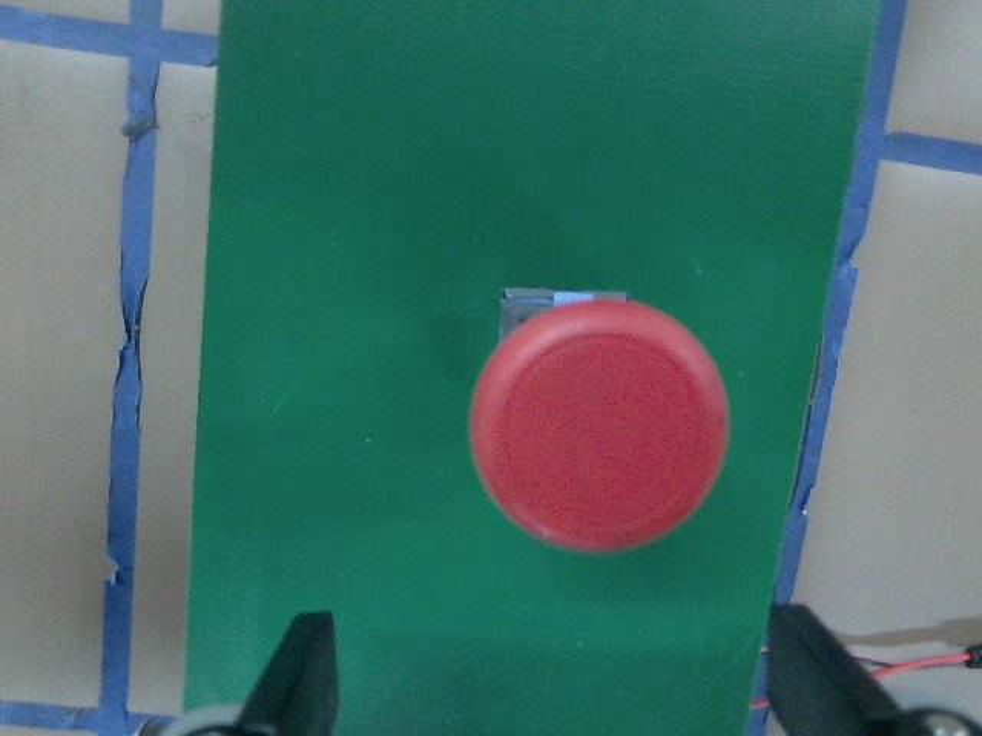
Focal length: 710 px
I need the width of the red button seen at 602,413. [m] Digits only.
0.045

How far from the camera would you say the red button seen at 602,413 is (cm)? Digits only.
11.8

